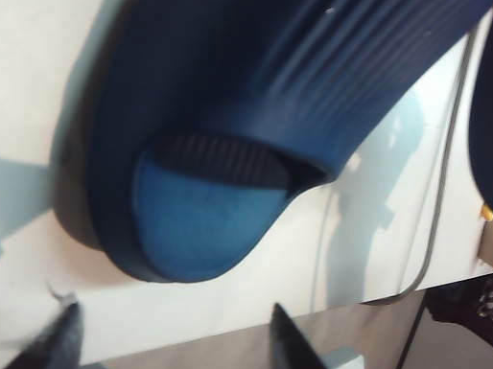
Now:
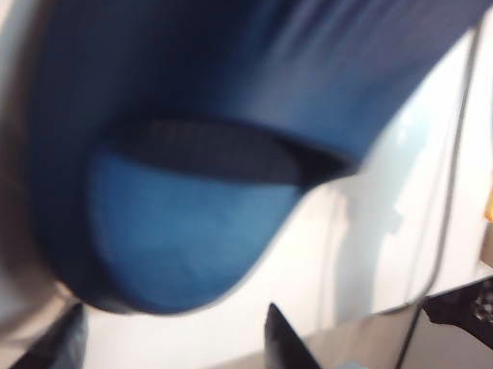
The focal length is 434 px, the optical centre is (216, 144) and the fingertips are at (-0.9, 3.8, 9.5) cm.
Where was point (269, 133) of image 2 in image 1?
[264, 147]
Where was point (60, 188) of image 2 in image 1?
[115, 180]
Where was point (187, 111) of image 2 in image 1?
[205, 128]
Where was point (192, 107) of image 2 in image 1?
[209, 126]
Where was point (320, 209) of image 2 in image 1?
[315, 203]
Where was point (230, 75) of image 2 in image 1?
[239, 103]
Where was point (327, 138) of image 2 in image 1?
[309, 153]
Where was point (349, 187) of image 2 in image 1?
[341, 185]
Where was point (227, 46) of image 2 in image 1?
[237, 83]
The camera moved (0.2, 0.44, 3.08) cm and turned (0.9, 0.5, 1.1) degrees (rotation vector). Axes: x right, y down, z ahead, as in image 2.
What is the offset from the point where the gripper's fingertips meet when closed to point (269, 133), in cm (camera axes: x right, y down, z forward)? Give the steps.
Same point in image 1: (264, 147)
Lens distortion: small
Without the rotation = (264, 147) rotated by (-0.9, -0.5, -1.1) degrees = (260, 153)
Disparity in y = 153 - 133 = 20 px
Pixels from centre = 153 - 144 = 9 px
Depth = (focal length * move down - pixels from centre * move ahead) / disparity = (434 * 0.44 - 9 * 3.08) / 20 = (190.96 - 27.72) / 20 = 163.24 / 20 = 8.2 cm
Right of the camera = (x - centre x) * depth / focal length = (269 - 216) * 8.2 / 434 = 1.0 cm
Down from the camera = (y - centre y) * depth / focal length = (133 - 144) * 8.2 / 434 = -0.2 cm
Offset = (right, down, depth) - fingertips = (1.0, -0.2, 8.2) - (-0.9, 3.8, 9.5) = (1.9, -4.0, -1.3) cm
Between the fingers? no
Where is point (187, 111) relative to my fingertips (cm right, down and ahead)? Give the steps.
Same point in image 1: (205, 128)
Lens distortion: small
Without the rotation = (205, 128) rotated by (-0.9, -0.5, -1.1) degrees = (201, 135)
Disparity in y = 135 - 111 = 24 px
Pixels from centre = 135 - 144 = -9 px
Depth = (focal length * move down - pixels from centre * move ahead) / disparity = (434 * 0.44 - (-9) * 3.08) / 24 = (190.96 - (-27.72)) / 24 = 218.68 / 24 = 9.1 cm
Right of the camera = (x - centre x) * depth / focal length = (187 - 216) * 9.1 / 434 = -0.6 cm
Down from the camera = (y - centre y) * depth / focal length = (111 - 144) * 9.1 / 434 = -0.7 cm
Offset = (right, down, depth) - fingertips = (-0.6, -0.7, 9.1) - (-0.9, 3.8, 9.5) = (0.3, -4.5, -0.4) cm
Between the fingers? no
